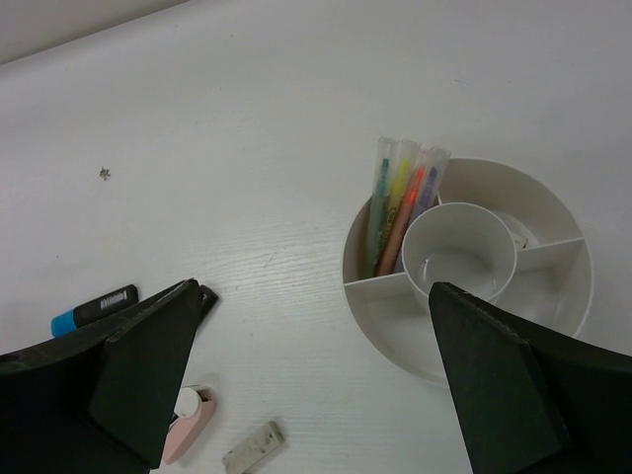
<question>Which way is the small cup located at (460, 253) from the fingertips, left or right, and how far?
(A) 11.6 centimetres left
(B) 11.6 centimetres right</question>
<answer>B</answer>
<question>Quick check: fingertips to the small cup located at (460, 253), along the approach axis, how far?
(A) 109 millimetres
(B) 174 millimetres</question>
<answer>A</answer>
